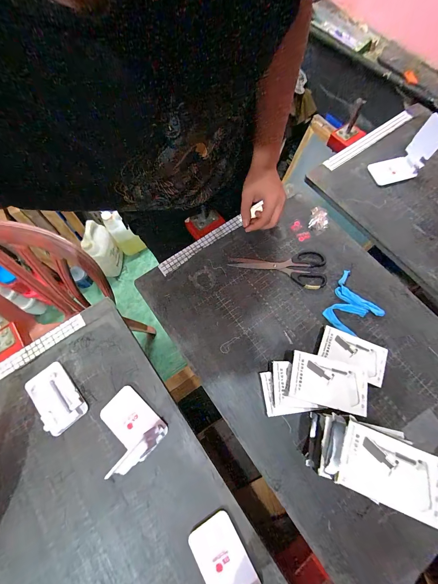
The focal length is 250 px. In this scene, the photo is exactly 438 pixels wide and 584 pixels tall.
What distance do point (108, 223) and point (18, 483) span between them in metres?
1.069

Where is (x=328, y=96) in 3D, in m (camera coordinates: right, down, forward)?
(0.552, -0.988, 1.243)

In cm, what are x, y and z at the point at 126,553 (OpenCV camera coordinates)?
(-13.7, 38.5, 36.2)

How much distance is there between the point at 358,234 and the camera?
571 mm

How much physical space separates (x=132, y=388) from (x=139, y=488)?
150 mm

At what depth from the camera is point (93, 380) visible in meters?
0.449

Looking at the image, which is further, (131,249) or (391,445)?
(131,249)

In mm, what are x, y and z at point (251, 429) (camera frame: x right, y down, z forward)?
(54, 232, 416)

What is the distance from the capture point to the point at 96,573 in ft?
1.161

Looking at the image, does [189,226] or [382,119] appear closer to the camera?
[189,226]

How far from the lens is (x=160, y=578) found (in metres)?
0.353

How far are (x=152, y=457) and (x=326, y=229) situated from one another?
1.840 ft

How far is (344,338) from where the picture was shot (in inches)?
17.45

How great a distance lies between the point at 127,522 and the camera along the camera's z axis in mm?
374

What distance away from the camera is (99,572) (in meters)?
0.354

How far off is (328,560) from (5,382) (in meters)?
0.596

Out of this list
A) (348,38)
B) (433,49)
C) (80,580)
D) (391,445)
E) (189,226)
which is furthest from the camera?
(348,38)

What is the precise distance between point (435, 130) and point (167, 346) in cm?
122.0

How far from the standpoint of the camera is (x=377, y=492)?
0.907 ft

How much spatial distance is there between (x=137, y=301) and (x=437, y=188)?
1.291 m

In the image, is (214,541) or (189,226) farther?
(189,226)

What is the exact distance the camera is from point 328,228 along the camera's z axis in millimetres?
558

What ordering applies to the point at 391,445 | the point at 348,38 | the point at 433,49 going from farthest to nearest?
1. the point at 348,38
2. the point at 433,49
3. the point at 391,445
